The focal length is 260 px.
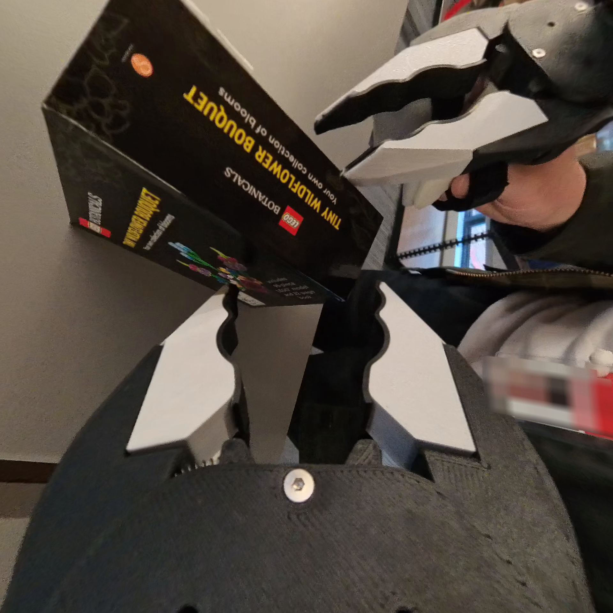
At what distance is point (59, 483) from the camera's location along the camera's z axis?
0.05m

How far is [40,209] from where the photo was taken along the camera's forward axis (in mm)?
149

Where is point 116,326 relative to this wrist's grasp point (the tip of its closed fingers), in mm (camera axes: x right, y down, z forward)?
(-123, 27, 14)

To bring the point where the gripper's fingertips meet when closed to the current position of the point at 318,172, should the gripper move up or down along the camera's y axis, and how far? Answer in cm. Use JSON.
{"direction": "up", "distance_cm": 5.0}

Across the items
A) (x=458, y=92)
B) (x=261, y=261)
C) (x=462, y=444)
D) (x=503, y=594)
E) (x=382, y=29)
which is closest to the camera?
(x=503, y=594)

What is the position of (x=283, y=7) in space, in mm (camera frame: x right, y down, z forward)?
(-26, -339, 291)

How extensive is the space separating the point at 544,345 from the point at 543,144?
0.19 m

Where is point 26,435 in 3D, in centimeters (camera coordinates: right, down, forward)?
(-14.9, 6.9, 13.8)

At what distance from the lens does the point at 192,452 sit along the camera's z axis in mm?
63

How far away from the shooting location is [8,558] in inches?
6.12

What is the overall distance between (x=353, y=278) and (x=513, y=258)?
3.450 ft

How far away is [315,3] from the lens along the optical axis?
0.33m

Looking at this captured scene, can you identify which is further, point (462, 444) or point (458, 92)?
point (458, 92)

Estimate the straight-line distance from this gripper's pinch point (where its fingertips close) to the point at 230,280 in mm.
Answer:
53

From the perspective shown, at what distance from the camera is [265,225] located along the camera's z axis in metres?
0.11

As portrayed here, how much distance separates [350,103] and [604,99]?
120mm

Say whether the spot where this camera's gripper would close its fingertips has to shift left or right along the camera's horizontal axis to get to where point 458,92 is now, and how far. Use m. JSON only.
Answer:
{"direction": "right", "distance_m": 0.087}

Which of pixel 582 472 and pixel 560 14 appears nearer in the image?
pixel 560 14

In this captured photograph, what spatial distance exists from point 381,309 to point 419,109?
5.41 inches

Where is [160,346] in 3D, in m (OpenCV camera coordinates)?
(-0.051, 0.014, 0.090)

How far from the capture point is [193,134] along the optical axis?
92 millimetres

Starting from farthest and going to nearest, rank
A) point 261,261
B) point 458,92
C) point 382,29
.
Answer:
point 382,29 > point 458,92 > point 261,261

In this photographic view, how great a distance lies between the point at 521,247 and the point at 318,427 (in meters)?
0.35

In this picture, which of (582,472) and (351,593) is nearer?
(351,593)

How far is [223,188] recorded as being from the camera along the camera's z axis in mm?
101

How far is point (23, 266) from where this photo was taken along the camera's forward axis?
142 millimetres

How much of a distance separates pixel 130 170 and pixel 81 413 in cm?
14.7
